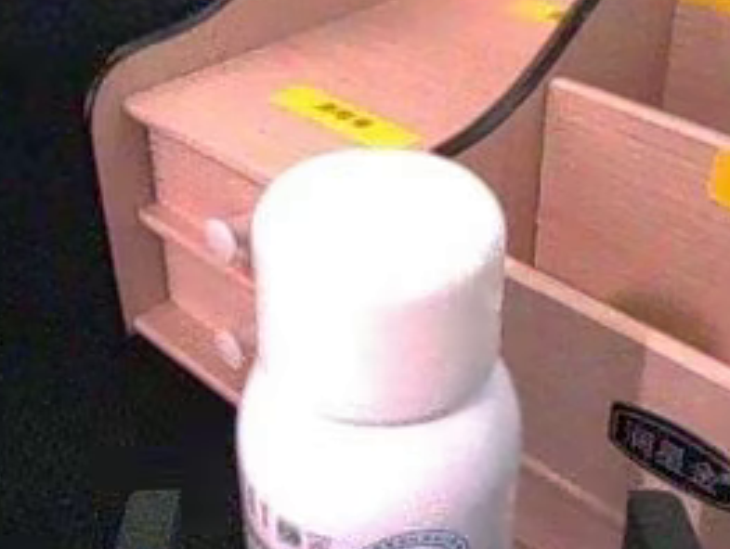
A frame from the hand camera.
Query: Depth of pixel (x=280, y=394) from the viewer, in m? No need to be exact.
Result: 0.16
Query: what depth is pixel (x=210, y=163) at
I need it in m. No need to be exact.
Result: 0.30
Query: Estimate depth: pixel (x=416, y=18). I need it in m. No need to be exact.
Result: 0.37
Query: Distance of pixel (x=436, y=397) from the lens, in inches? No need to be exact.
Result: 6
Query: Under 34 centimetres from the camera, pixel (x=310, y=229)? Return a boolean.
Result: true
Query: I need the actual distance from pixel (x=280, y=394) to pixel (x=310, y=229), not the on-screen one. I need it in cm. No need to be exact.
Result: 3
